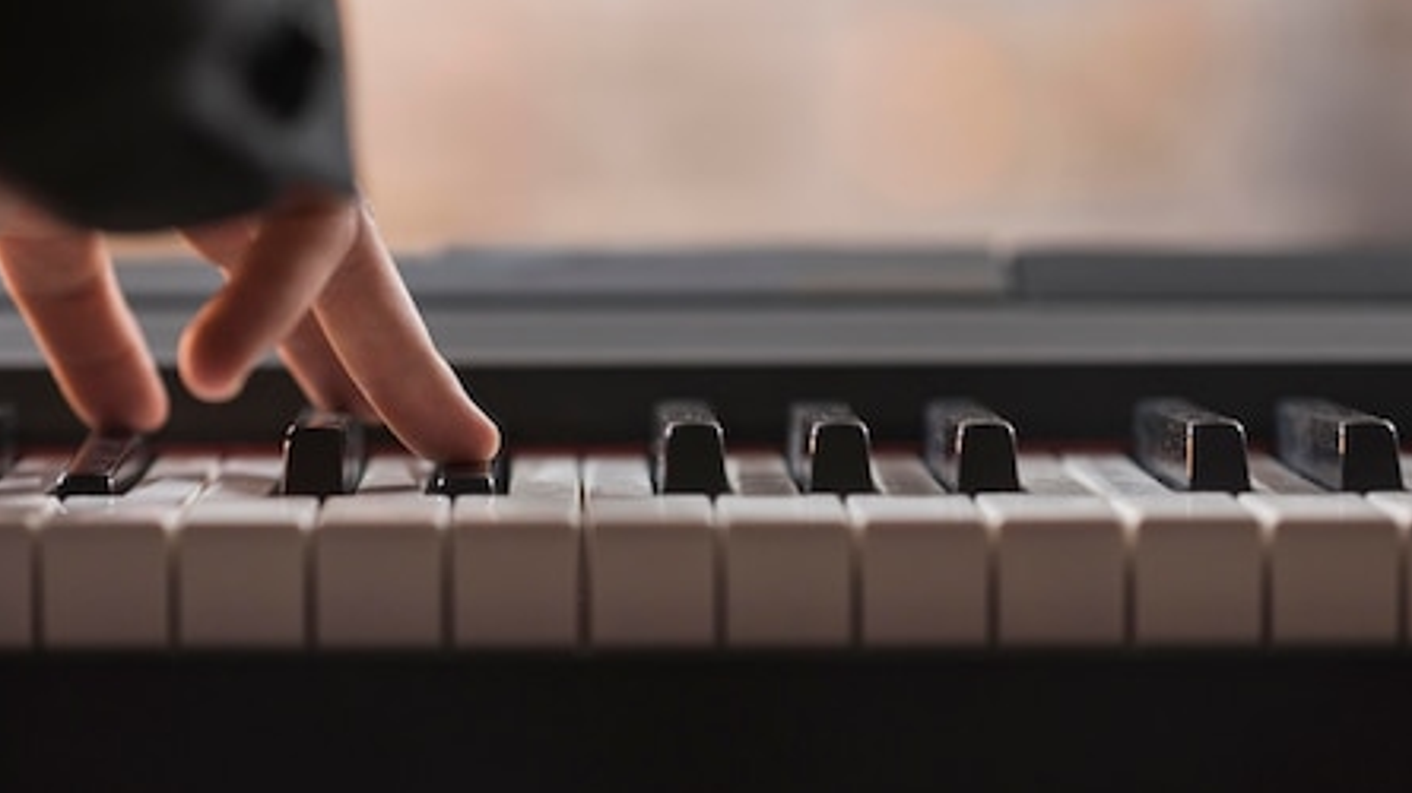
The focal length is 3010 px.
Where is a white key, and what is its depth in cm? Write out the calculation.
Position in the image: (1185, 556)
Endpoints: (1108, 458), (1248, 642)
Span in the image = sqrt((1248 - 1108)**2 + (642 - 458)**2) = 231 px
Real span ~ 3.9 cm
Distance from the camera = focal length * real span / span in the image = 3010 * 3.9 / 231 = 50.8 cm
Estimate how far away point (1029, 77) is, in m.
0.669
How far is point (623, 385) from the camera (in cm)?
60.6
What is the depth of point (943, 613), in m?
0.508
